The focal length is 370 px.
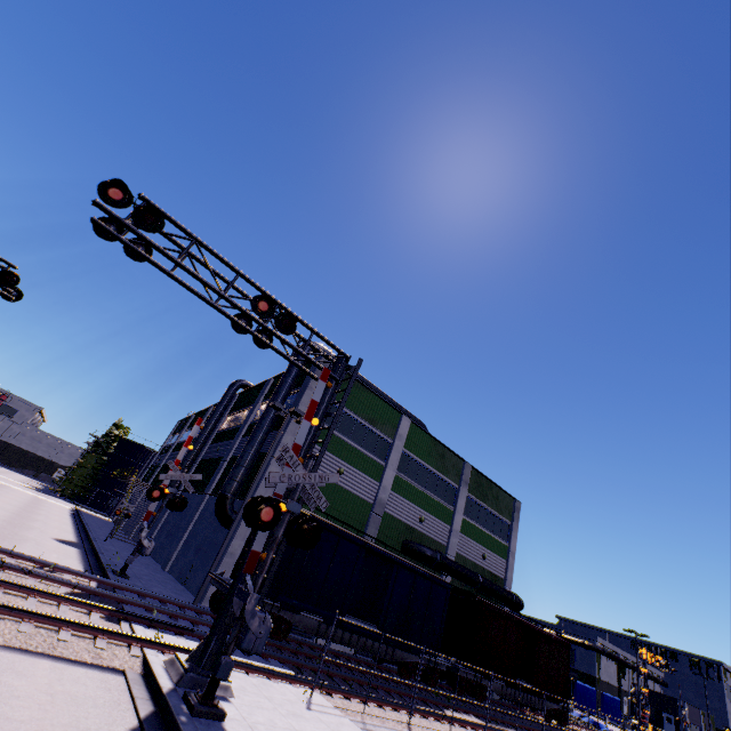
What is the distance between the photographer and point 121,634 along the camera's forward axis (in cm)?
866

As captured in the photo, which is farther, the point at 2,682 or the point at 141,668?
the point at 141,668

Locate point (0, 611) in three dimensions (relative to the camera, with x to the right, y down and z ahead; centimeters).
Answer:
(-754, 508, 755)

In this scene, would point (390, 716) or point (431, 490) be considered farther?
point (431, 490)

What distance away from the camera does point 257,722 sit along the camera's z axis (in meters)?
7.36

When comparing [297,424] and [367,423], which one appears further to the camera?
[367,423]

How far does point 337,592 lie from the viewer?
16.1 meters

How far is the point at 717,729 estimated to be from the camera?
67562 millimetres

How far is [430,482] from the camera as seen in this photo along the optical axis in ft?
93.8

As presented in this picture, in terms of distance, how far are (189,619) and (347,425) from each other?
13.9 meters

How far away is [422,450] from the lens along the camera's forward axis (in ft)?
94.0

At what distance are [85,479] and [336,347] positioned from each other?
68420 mm

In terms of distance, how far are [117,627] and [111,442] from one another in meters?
65.7

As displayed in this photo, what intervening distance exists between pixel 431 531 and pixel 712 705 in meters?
90.8

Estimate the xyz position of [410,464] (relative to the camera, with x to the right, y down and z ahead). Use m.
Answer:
(3.42, 7.49, 27.72)

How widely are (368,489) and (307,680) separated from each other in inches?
542

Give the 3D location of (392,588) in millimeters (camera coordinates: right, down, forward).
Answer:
(1316, 10949, 17922)

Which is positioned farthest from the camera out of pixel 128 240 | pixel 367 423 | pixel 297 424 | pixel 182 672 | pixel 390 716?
pixel 367 423

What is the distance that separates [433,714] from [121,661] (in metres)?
11.6

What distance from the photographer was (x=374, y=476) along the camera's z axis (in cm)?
2516

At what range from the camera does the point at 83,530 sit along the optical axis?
1128 inches

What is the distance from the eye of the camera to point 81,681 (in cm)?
683

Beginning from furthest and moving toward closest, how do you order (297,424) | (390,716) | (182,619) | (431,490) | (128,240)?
(431,490)
(297,424)
(182,619)
(390,716)
(128,240)
